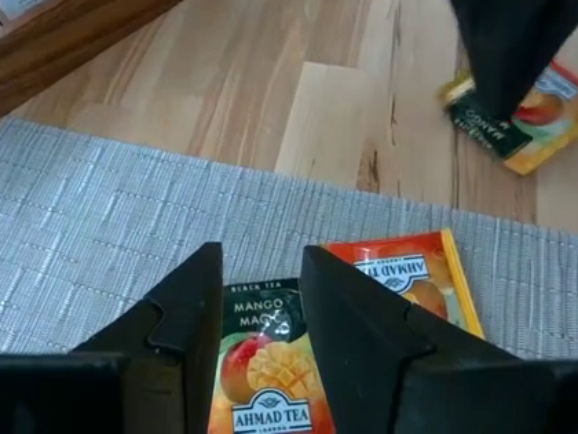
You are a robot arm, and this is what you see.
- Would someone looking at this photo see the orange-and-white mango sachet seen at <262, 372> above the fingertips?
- no
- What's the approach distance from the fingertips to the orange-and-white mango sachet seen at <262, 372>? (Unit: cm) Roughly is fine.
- 6 cm
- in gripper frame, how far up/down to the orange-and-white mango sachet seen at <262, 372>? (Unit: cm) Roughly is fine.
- 9 cm down
